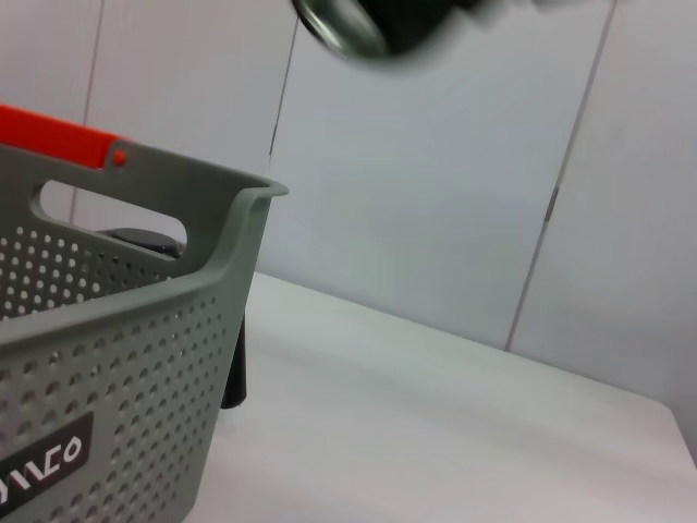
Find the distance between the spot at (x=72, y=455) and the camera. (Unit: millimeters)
231mm
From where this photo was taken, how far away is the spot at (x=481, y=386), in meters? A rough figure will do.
0.71m
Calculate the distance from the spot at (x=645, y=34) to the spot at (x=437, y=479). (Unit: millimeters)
581mm
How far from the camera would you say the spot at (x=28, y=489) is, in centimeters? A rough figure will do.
21cm
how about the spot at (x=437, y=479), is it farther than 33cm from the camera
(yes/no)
yes
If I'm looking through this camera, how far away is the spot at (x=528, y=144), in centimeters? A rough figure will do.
83cm
